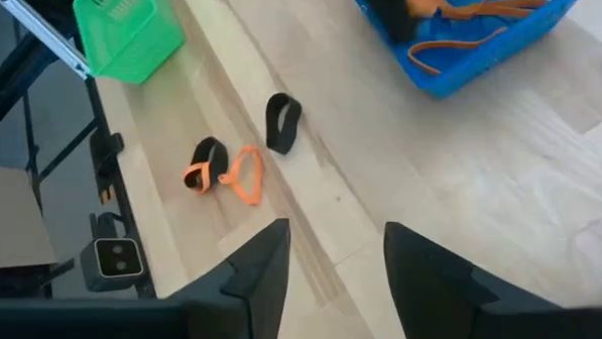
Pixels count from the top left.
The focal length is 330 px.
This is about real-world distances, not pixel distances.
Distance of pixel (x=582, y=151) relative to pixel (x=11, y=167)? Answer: Around 3165 mm
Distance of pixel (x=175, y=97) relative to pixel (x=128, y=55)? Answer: Around 68 mm
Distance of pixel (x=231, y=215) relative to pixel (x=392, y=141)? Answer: Around 164 mm
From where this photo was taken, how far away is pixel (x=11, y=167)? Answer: Around 2401 mm
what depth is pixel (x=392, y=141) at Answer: Around 257 mm
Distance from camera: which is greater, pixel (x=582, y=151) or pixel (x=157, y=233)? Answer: Pixel (x=157, y=233)
